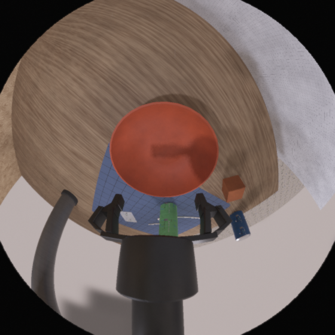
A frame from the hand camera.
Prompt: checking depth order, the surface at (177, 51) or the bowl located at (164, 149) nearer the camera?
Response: The surface at (177, 51).

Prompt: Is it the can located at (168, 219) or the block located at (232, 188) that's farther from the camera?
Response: The can.

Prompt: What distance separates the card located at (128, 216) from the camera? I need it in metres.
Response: 0.411 m.

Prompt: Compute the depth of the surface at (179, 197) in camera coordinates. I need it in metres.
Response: 0.324 m.

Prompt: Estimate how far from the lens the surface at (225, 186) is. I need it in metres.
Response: 0.266 m.

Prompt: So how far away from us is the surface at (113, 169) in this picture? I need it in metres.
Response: 0.267 m.

